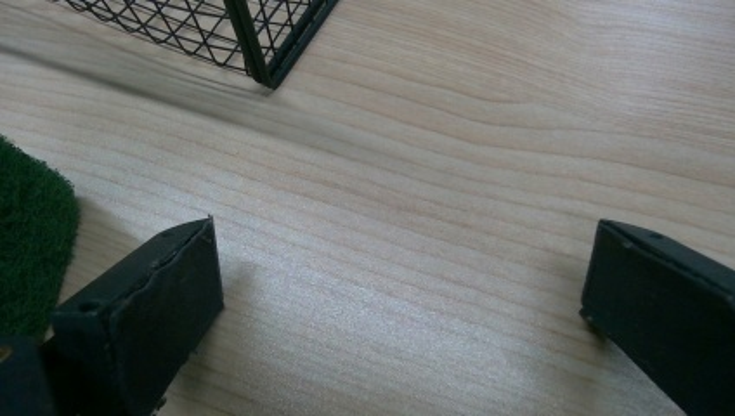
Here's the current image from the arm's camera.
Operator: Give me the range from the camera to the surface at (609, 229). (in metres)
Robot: 0.07 m
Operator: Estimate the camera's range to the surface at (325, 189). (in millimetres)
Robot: 112 mm
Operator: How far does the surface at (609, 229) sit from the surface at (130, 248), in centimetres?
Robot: 12 cm
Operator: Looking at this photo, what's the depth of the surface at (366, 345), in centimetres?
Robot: 9 cm
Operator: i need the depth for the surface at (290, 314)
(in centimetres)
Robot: 10 cm
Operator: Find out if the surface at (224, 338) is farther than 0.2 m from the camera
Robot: No
